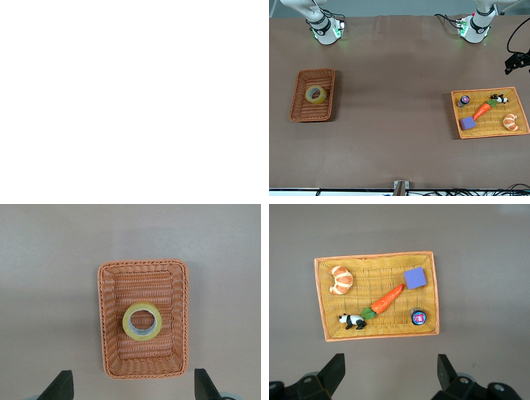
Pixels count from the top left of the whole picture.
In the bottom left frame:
From the tips of the fingers, how far is it to the basket at (104, 323)? -> ~0.432 m.
